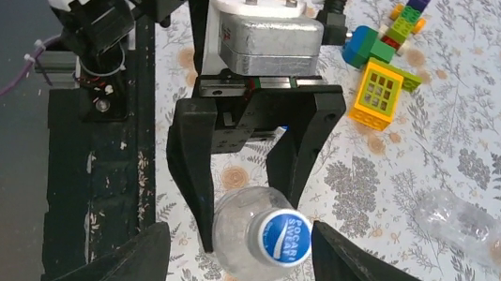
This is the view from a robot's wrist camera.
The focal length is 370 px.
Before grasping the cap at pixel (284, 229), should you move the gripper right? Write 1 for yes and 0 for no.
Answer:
1
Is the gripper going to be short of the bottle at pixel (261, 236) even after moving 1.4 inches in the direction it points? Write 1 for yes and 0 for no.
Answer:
0
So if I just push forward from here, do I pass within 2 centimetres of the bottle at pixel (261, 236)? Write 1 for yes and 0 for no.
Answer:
0
